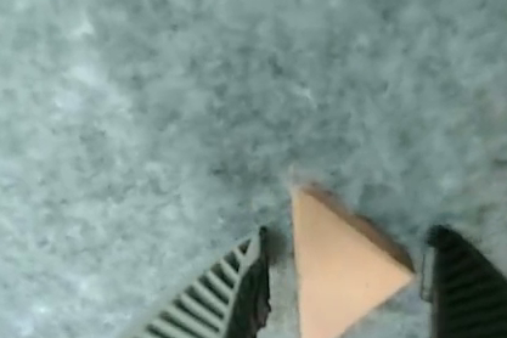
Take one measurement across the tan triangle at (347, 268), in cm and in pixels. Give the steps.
True size ≈ 2.6 cm
Edges: (296, 272), (412, 263)
Size in pixels = sqrt((412 - 296)^2 + (272 - 263)^2) = 116 px
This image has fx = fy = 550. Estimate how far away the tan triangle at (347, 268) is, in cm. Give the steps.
Depth = focal length * true size / size in pixels = 550 * 2.6 / 116 = 12.3 cm
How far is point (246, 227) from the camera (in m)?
0.117
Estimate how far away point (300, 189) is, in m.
0.112
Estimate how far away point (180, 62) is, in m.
0.100
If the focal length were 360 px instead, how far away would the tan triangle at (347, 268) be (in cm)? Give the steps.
Depth = focal length * true size / size in pixels = 360 * 2.6 / 116 = 8.1 cm
